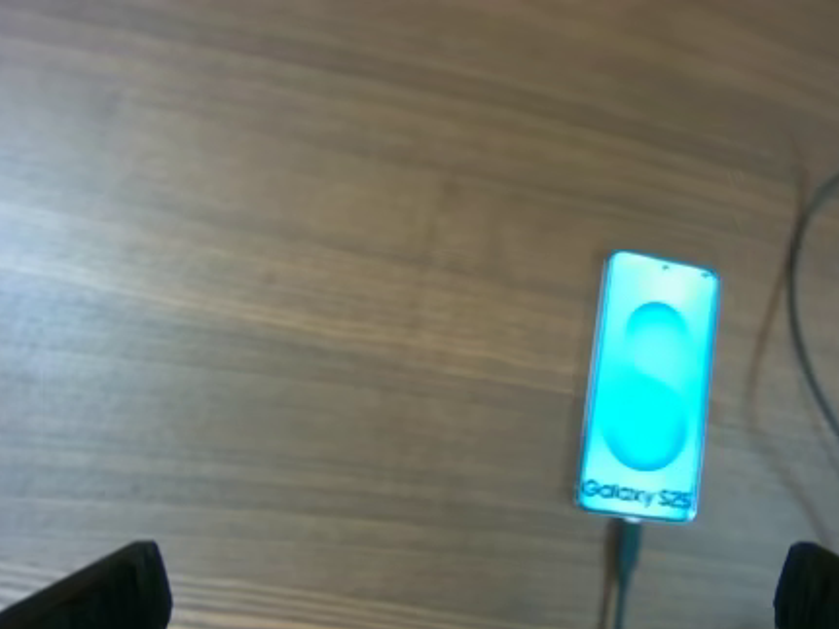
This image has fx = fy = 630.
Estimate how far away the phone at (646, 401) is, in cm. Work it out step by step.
Real size ≈ 14.5 cm
Edges: (635, 517), (661, 260)
Apparent size = √((661 - 635)² + (517 - 260)²) = 258 px
Distance = focal length · real size / apparent size = 630 · 14.5 / 258 = 35.4 cm
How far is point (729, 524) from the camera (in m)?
0.37
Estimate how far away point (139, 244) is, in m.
0.30
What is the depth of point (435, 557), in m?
0.33
